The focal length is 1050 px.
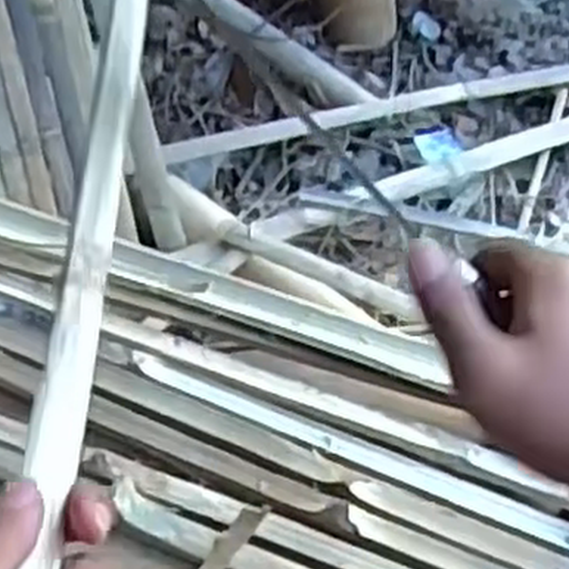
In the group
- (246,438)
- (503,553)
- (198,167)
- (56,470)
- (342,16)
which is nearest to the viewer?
(56,470)

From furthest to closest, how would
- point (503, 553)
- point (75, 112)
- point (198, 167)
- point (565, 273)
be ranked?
point (198, 167) > point (75, 112) > point (503, 553) > point (565, 273)

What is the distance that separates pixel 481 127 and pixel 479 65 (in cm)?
11.2

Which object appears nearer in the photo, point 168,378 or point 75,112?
point 168,378

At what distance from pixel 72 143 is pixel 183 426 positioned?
468 millimetres

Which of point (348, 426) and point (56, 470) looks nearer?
point (56, 470)

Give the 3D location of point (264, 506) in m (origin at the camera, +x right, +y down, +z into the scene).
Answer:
(-0.011, 0.124, 0.591)

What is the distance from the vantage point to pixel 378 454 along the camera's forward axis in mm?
615

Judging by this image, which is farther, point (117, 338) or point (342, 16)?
point (342, 16)

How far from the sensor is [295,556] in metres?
0.577

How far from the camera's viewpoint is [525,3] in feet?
4.429

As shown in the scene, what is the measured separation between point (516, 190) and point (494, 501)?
67.7 cm

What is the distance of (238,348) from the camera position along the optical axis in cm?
67.4

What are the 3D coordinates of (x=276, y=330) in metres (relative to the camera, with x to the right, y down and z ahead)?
(-0.005, 0.030, 0.674)

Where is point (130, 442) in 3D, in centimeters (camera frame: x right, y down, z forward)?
(-8.9, 9.2, 62.4)

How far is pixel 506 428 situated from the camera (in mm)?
378

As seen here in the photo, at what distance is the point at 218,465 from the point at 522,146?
0.737 m

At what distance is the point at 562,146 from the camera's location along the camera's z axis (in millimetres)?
1234

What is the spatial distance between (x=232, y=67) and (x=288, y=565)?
0.836 m

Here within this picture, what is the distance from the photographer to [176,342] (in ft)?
2.218

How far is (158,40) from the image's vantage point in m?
1.362

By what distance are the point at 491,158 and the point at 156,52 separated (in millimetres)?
446

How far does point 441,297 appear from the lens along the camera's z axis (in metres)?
0.404
